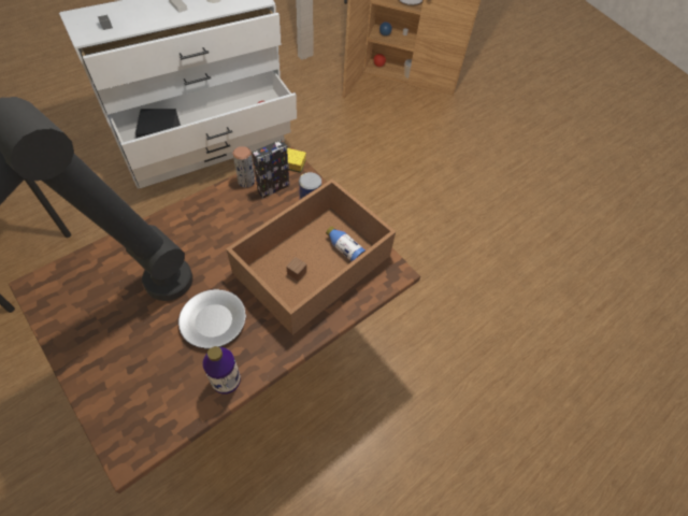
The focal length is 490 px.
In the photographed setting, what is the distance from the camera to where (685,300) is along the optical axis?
2.162 metres

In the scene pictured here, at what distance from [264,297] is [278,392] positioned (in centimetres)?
69.0

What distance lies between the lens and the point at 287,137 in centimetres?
260.3

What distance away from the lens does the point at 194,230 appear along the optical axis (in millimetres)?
1467

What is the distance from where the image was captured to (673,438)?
1.813 meters

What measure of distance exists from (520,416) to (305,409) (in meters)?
0.817

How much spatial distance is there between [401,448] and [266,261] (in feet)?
2.849

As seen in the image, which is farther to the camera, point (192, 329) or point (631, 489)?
point (631, 489)

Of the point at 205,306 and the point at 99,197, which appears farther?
the point at 205,306

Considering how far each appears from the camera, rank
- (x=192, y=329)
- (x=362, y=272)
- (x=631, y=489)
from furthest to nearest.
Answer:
(x=631, y=489)
(x=362, y=272)
(x=192, y=329)

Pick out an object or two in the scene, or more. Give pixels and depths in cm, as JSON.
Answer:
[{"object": "can", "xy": [244, 167], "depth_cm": 148.9}, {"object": "plate", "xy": [212, 318], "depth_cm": 130.7}, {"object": "bottle", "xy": [345, 244], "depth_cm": 140.4}]

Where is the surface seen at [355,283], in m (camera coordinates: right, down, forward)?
(0.032, 0.072, 1.387)

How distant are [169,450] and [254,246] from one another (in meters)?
0.547

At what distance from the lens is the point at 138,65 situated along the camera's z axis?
6.025 ft

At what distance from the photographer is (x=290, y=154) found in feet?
5.285

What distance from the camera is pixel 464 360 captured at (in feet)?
6.392

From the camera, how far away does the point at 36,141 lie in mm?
788

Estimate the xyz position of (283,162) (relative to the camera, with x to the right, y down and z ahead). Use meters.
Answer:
(-0.183, -0.287, 1.482)
